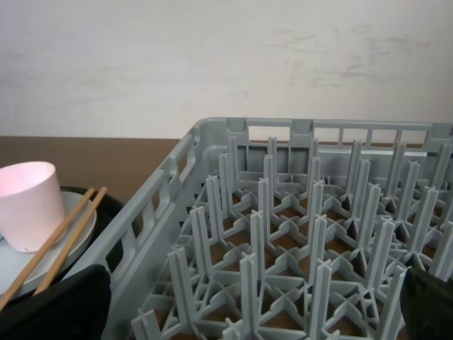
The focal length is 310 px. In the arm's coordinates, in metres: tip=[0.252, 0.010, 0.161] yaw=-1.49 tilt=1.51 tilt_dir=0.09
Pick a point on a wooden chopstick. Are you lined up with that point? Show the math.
Wooden chopstick: at (16, 284)
Where the gripper would land, going straight down: below the picture
Error right in the picture ≈ -0.224 m
Error up in the picture ≈ 0.125 m
Picture right, in the arm's axes = (cos(yaw), sin(yaw)) = (cos(-1.49), sin(-1.49)) = (0.081, -0.997)
Picture up, in the arm's axes = (-sin(yaw), cos(yaw)) = (0.997, 0.081)
Move = error right * picture right + error up * picture up = -0.224 * (0.081, -0.997) + 0.125 * (0.997, 0.081) = (0.106, 0.233) m
Target = tip + move = (0.252, 0.010) + (0.106, 0.233) = (0.358, 0.243) m
Length of the move = sqrt(0.106^2 + 0.233^2) = 0.256 m
Lined up (within 0.02 m)? 0.256 >= 0.02, so no
